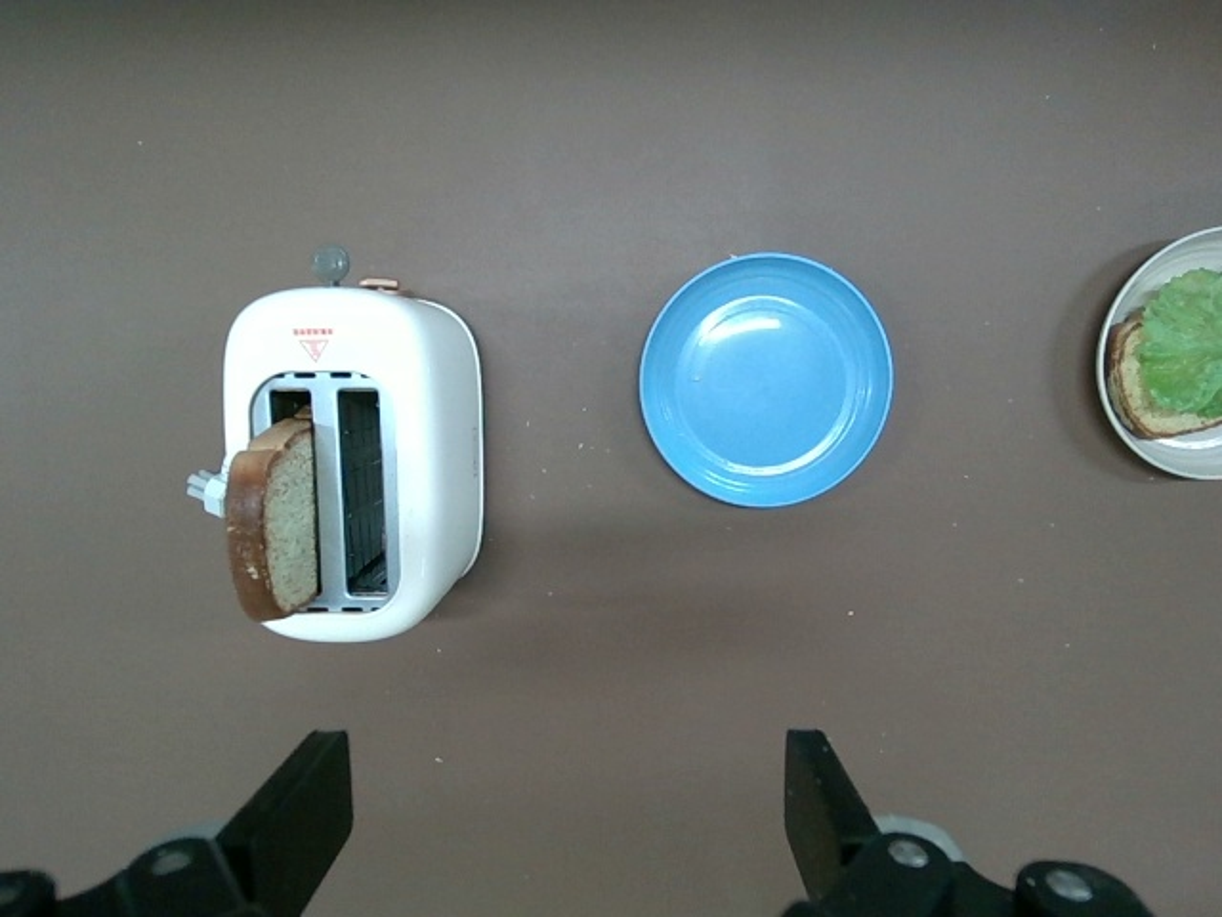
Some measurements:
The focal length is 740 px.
Does a 10 cm opening suffice to grasp the blue plate across its width? Return a boolean. False
Report the depth value at the blue plate. Reply in plain English. Roughly 59.4 cm.
At what distance from the camera does the ruffled green lettuce leaf appear? Reply in plain English. 55.9 cm.
Compute the depth of the slice at pixel <270, 497> in camera coordinates. Reply in plain English. 39.0 cm from the camera.
